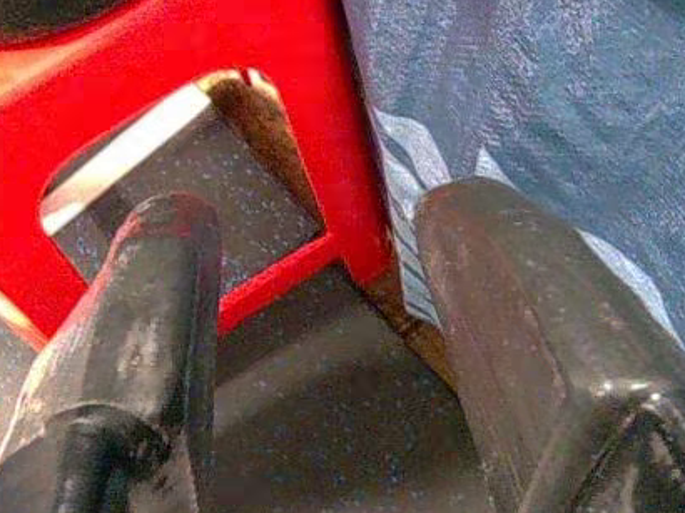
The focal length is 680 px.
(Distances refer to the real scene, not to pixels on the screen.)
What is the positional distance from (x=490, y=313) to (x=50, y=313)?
41.2 cm

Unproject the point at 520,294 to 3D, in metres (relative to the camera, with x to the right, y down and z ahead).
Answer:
(0.017, 0.004, 0.069)

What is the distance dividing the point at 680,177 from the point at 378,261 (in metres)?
0.497

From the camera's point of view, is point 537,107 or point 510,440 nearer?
point 510,440

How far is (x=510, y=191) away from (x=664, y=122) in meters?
0.166

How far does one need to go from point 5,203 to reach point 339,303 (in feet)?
1.405

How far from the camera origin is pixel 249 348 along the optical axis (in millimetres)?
722

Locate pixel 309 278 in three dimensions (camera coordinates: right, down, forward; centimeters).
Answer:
(-3.6, 2.2, 73.5)

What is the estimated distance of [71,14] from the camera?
0.990 feet

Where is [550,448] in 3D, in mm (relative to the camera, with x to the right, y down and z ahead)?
(19, 18, 65)

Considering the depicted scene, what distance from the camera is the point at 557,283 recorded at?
0.069 meters

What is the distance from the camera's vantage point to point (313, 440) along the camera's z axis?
2.238 feet

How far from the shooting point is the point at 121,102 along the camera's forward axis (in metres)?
0.342

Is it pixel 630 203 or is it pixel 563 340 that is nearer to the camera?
pixel 563 340

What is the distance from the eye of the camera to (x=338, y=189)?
557 millimetres

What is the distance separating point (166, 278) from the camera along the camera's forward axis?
0.220 feet

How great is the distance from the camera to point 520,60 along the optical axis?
0.875ft

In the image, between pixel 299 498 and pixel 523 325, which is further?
pixel 299 498

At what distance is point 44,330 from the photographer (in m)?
0.437

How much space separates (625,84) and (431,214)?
166 millimetres

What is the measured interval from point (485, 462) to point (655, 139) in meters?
0.185

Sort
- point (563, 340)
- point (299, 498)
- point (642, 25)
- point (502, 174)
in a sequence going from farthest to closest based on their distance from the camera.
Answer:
point (299, 498)
point (502, 174)
point (642, 25)
point (563, 340)

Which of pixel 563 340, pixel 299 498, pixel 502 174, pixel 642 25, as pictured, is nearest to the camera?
pixel 563 340
